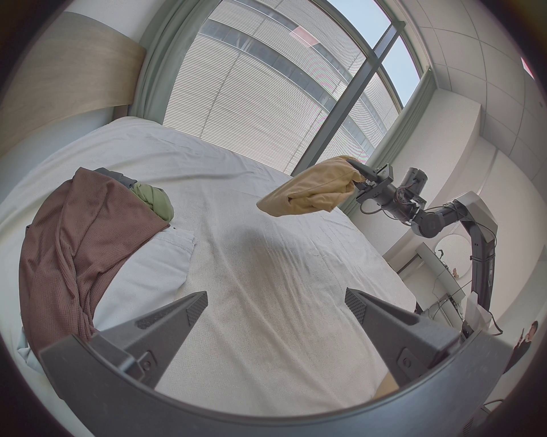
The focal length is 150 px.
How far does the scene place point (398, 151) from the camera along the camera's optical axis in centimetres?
155.8

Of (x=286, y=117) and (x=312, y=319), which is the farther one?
(x=286, y=117)

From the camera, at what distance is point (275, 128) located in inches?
47.34

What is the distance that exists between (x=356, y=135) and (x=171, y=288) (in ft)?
6.322

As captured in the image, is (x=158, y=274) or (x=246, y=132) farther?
(x=246, y=132)

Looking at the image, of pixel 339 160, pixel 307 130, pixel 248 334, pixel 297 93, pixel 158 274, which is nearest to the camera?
pixel 158 274

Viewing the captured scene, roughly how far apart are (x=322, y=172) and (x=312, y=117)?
1354 millimetres

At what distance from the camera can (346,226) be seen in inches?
41.74

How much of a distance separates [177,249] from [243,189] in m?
0.429

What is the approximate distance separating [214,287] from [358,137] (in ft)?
6.270

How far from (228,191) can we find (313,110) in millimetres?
1262

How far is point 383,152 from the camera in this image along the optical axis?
4.951 feet

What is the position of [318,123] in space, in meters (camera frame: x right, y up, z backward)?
(0.456, 0.967, -1.295)

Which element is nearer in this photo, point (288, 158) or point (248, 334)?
point (248, 334)

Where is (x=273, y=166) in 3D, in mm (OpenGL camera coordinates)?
(0, 536, -1447)

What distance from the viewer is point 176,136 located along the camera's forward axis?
0.719 meters

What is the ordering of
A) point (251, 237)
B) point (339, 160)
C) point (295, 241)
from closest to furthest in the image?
point (339, 160), point (251, 237), point (295, 241)

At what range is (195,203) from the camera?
1.296 feet

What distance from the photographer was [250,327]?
0.227 metres

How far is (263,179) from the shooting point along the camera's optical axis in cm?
87.0

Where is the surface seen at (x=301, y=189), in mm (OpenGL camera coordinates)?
(49, 54, -257)

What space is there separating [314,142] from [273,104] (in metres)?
0.575

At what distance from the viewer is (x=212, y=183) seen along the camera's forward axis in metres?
0.526
